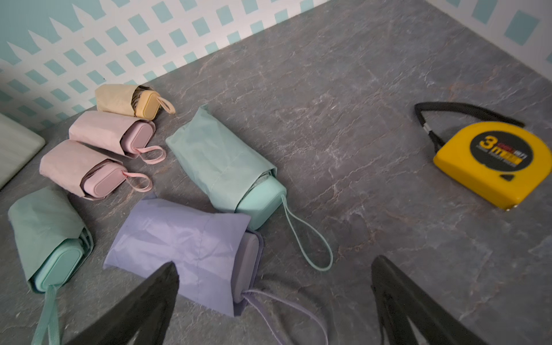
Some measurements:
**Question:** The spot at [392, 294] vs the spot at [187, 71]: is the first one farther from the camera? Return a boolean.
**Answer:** false

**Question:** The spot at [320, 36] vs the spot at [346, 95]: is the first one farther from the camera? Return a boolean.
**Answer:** true

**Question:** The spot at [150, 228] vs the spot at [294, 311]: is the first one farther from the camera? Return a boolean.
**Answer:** true

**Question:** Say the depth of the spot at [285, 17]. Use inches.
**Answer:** 18.3 inches

